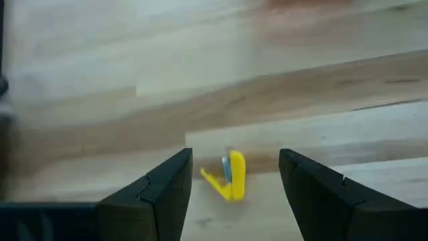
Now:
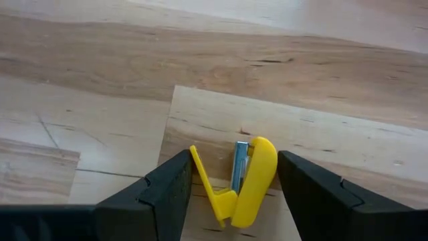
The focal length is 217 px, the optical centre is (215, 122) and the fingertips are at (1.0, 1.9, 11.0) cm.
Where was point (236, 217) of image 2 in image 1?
[234, 194]
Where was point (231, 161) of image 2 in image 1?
[223, 167]
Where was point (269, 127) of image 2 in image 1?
[242, 141]
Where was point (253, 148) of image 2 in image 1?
[230, 158]
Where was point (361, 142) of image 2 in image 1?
[298, 132]
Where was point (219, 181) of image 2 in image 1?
[222, 180]
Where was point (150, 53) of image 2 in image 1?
[167, 119]
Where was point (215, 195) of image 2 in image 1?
[222, 188]
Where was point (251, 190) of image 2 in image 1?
[237, 179]
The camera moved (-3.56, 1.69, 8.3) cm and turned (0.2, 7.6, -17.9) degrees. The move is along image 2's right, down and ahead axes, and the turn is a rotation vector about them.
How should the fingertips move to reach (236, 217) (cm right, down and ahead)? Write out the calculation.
Match in image 1: (234, 194)
Lens distortion: small
With the camera's turn undone = (234, 194) rotated by (-0.2, -7.6, 17.9) degrees = (182, 193)
Disparity in x = 182 - 236 = -54 px
Pixels from centre = 182 - 215 = -33 px
Depth = (focal length * move right - pixels from centre * move ahead) / disparity = (217 * (-3.56) - (-33) * 8.3) / (-54) = (-772.52 - (-273.9)) / (-54) = -498.62 / (-54) = 9.2 cm
Right of the camera = (x - centre x) * depth / focal length = (236 - 215) * 9.2 / 217 = 0.9 cm
Down from the camera = (y - centre y) * depth / focal length = (217 - 122) * 9.2 / 217 = 4.0 cm
Offset = (right, down, depth) - fingertips = (0.9, 4.0, 9.2) - (1.0, 1.9, 11.0) = (-0.1, 2.1, -1.8) cm
If I closed now, would that point be between the fingertips? maybe
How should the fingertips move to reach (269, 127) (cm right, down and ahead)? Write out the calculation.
Match in image 1: (242, 141)
Lens distortion: small
With the camera's turn undone = (242, 141) rotated by (-0.2, -7.6, 17.9) degrees = (206, 145)
Disparity in x = 206 - 269 = -63 px
Pixels from centre = 206 - 215 = -9 px
Depth = (focal length * move right - pixels from centre * move ahead) / disparity = (217 * (-3.56) - (-9) * 8.3) / (-63) = (-772.52 - (-74.7)) / (-63) = -697.82 / (-63) = 11.1 cm
Right of the camera = (x - centre x) * depth / focal length = (269 - 215) * 11.1 / 217 = 2.8 cm
Down from the camera = (y - centre y) * depth / focal length = (127 - 122) * 11.1 / 217 = 0.3 cm
Offset = (right, down, depth) - fingertips = (2.8, 0.3, 11.1) - (1.0, 1.9, 11.0) = (1.8, -1.6, 0.1) cm
If I closed now, would that point be between the fingertips? maybe
